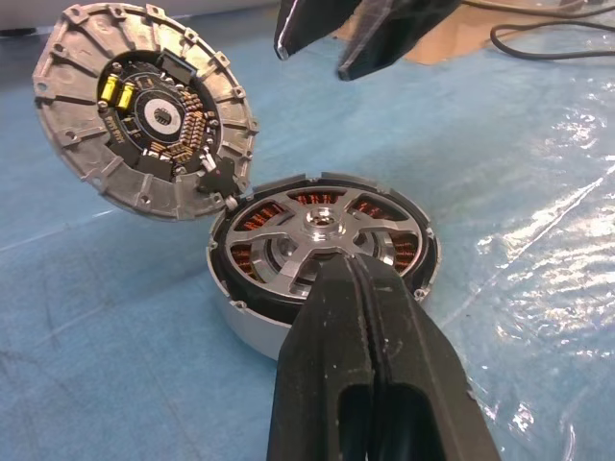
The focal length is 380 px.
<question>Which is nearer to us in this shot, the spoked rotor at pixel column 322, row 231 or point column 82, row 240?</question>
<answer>Pretty sure it's the spoked rotor at pixel column 322, row 231.</answer>
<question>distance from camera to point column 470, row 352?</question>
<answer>Approximately 0.155 m.</answer>
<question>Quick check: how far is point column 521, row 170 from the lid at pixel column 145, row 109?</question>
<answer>0.237 m</answer>
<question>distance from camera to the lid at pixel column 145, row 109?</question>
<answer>It's 0.155 m away.</answer>
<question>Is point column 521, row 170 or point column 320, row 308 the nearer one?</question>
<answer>Pretty sure it's point column 320, row 308.</answer>
